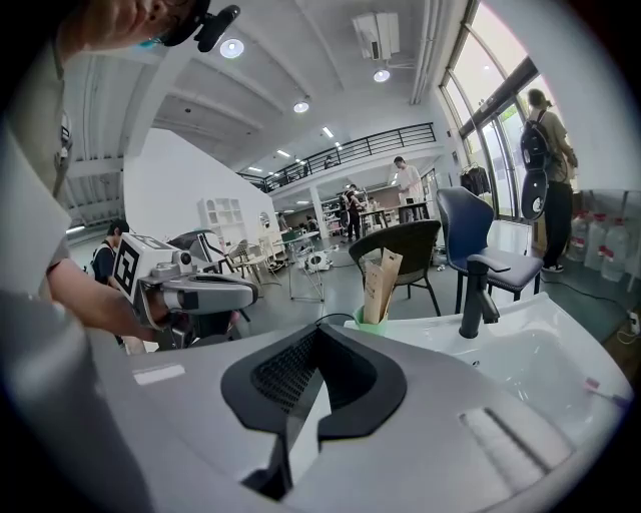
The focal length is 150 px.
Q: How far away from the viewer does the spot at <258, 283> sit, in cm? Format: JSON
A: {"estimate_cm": 245.4}
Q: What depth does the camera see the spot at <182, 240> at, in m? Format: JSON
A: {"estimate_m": 1.395}
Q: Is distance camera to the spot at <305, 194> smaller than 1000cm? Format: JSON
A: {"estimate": true}
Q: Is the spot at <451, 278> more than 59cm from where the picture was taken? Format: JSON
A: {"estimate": true}
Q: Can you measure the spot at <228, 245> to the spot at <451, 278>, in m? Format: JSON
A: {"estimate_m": 3.801}
